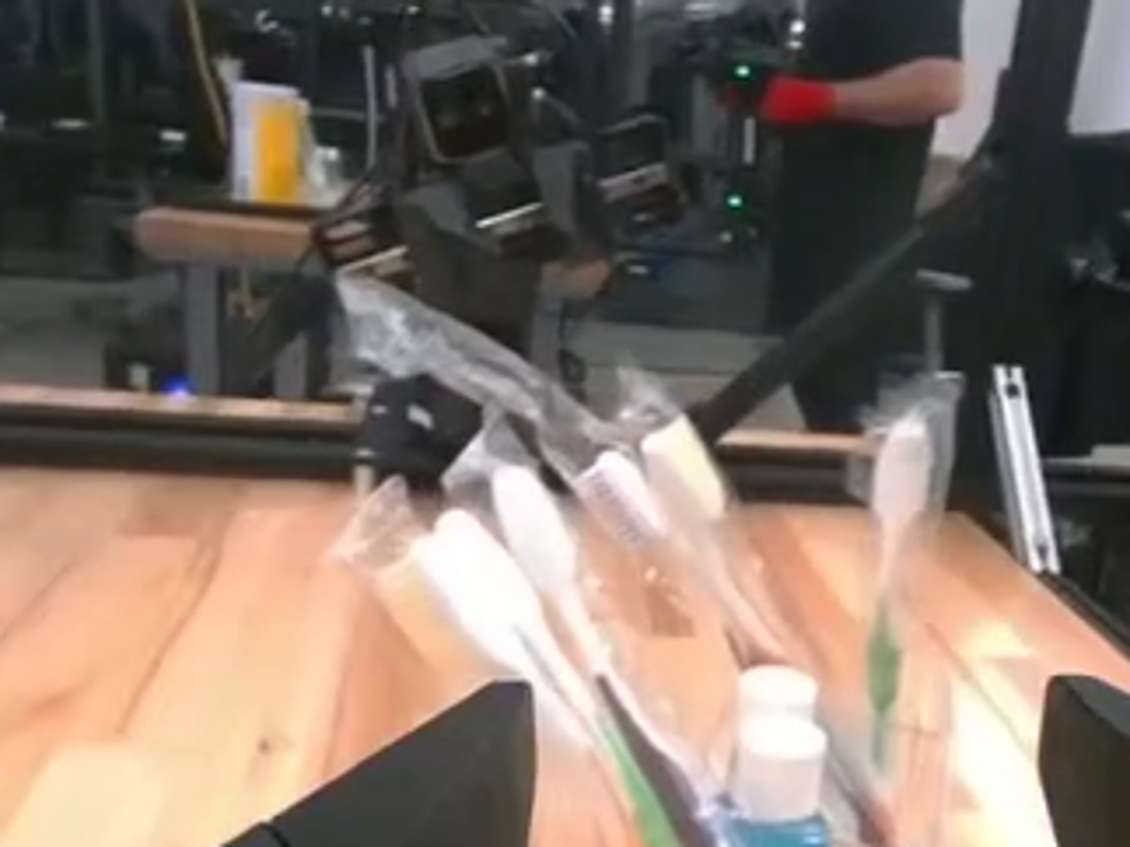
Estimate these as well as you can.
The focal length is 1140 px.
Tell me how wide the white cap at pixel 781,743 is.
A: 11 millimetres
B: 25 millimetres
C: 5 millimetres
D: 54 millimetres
B

